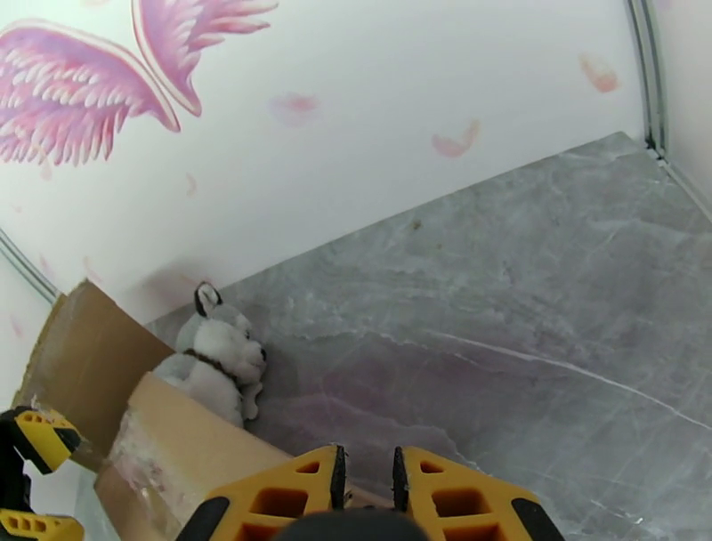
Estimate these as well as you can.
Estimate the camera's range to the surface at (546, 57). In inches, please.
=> 14.1 in.
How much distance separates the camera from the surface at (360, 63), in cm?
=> 38.0 cm.
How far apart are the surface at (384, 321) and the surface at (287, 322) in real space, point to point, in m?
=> 0.147 m.
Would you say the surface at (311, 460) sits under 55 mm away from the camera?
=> No.
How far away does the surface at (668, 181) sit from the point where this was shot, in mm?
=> 325 mm.
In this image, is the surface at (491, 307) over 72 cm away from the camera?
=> No.
